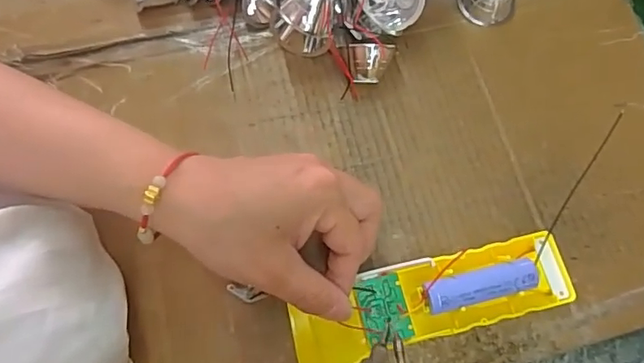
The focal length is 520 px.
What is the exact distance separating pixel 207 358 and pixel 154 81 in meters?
0.182

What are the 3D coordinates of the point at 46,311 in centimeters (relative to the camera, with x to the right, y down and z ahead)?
(-11.3, 5.3, 22.8)

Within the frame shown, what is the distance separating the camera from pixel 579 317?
1.010 feet

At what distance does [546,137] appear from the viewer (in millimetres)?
346

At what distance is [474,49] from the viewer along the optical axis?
369 millimetres

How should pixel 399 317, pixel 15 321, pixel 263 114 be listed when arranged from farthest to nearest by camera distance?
1. pixel 263 114
2. pixel 399 317
3. pixel 15 321

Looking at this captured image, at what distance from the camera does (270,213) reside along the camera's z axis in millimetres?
248

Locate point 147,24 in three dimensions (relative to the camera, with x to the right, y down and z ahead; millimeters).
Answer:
(-120, -109, 360)

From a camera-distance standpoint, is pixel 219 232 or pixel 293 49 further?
pixel 293 49

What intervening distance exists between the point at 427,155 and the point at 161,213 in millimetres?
177

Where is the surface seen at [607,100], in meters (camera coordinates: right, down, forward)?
(0.196, -0.056, 0.347)

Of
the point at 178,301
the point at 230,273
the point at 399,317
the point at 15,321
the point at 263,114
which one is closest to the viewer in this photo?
the point at 15,321

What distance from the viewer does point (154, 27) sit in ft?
1.181

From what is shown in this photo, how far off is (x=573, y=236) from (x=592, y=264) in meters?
0.019

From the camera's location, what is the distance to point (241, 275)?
0.833 ft

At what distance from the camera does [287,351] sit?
31.1 centimetres

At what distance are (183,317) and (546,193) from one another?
23.5 cm

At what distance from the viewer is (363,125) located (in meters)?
0.351

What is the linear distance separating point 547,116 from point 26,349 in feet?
1.053

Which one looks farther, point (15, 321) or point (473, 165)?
point (473, 165)

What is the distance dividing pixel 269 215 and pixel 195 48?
0.171 m

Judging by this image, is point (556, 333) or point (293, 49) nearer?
point (556, 333)

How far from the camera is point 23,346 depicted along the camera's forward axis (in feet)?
0.707
